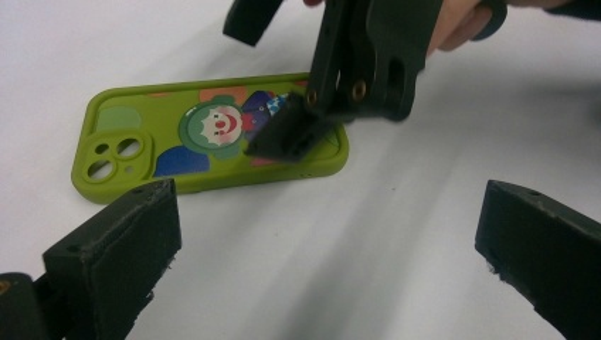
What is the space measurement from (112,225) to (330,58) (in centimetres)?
8.1

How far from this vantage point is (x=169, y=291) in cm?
14.1

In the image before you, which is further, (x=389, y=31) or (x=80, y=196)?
(x=80, y=196)

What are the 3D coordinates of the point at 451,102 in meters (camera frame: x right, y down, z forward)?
(0.110, -0.048, 0.220)

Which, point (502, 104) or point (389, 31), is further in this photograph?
point (502, 104)

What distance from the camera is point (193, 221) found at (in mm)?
160

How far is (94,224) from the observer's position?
0.063m

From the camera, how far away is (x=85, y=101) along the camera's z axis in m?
0.201

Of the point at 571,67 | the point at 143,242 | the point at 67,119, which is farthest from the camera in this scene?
the point at 571,67

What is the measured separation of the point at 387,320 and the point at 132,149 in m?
0.161

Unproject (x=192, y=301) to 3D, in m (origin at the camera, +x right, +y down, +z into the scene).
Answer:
(-0.049, 0.060, 0.139)

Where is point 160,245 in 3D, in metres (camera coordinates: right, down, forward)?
(-0.035, 0.019, 0.077)

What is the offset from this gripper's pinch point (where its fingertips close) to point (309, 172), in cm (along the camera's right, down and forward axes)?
(-0.5, -0.5, 5.9)

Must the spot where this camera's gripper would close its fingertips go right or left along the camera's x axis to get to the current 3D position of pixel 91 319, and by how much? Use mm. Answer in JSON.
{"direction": "left", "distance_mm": 49}

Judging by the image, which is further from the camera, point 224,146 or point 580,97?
point 580,97

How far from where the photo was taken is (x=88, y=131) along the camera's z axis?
0.568 ft

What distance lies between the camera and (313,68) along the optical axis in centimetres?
11.0

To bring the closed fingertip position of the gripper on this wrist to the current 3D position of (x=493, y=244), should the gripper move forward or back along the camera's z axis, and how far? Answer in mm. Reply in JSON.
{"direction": "back", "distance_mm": 30}

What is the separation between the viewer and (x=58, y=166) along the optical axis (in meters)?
0.173

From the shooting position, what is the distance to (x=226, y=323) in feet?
0.443

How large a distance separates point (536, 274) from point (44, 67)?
0.961ft

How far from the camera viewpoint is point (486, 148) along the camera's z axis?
199 millimetres

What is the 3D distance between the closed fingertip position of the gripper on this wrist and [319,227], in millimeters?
55

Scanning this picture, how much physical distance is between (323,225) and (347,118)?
7.2 centimetres

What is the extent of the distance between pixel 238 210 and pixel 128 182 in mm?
58

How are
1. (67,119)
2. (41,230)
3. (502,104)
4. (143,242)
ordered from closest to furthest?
(143,242)
(41,230)
(67,119)
(502,104)

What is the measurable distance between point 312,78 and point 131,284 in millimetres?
83
